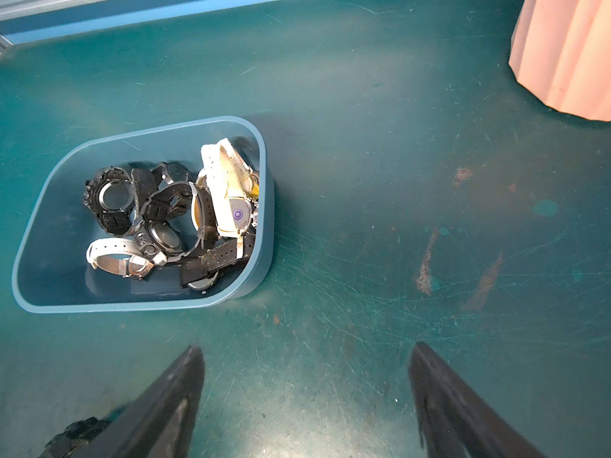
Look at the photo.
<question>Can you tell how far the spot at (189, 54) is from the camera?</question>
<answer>39.4 centimetres</answer>
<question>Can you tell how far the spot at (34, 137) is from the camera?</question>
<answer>39.3 centimetres</answer>
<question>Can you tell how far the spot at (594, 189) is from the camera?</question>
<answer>23.2 centimetres</answer>
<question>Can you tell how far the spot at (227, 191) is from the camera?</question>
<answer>23.9 centimetres</answer>
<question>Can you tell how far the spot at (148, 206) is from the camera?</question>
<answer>24.9 centimetres</answer>
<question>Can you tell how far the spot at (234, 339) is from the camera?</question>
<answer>24.3 centimetres</answer>
